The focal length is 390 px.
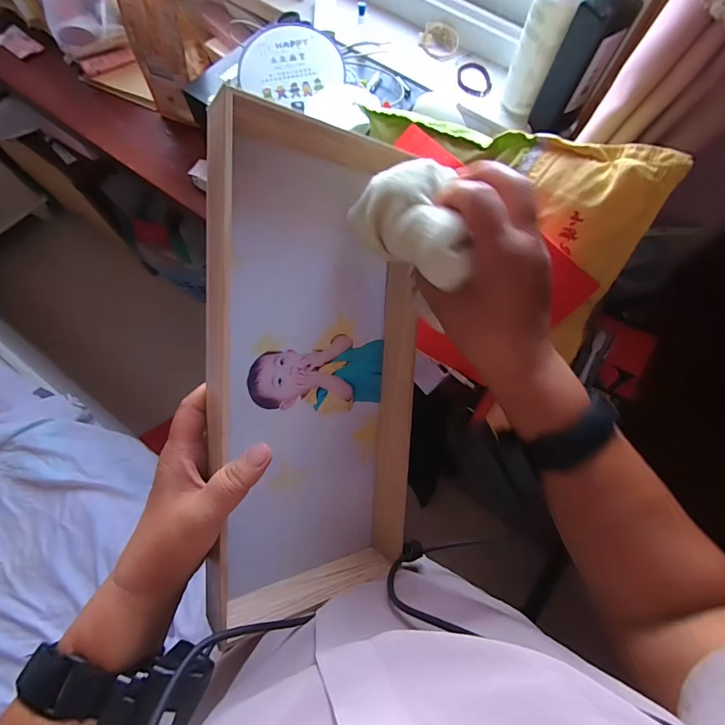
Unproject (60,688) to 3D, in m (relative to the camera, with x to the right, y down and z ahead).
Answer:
(-0.171, 0.184, 0.222)

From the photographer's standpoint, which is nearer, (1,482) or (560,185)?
(560,185)

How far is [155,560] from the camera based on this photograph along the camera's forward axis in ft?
0.78

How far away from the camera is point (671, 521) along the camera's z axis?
0.791ft

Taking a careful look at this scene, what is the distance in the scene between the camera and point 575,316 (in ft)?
1.43

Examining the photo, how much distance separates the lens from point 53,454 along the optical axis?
82.9 centimetres

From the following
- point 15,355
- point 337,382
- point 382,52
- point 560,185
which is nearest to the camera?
point 337,382

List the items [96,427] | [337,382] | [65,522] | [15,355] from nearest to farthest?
[337,382] < [65,522] < [96,427] < [15,355]

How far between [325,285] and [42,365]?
1.17 metres

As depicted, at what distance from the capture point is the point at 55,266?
1695 millimetres

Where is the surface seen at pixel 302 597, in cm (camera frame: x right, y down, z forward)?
(-4.9, 19.3, 32.2)

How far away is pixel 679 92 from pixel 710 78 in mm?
21

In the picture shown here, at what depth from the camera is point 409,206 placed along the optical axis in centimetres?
25.9

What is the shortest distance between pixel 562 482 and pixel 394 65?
0.71m

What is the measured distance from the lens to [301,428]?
0.33 m

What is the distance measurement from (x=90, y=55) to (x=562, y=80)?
2.827 feet

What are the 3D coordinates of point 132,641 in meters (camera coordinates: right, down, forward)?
(-0.137, 0.167, 0.234)

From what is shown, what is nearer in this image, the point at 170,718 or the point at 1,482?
the point at 170,718

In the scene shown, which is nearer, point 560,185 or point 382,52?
point 560,185

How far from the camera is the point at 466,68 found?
647mm

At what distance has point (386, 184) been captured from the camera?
0.864 feet

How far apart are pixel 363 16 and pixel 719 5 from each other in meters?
0.56

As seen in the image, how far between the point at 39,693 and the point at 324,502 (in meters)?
0.21
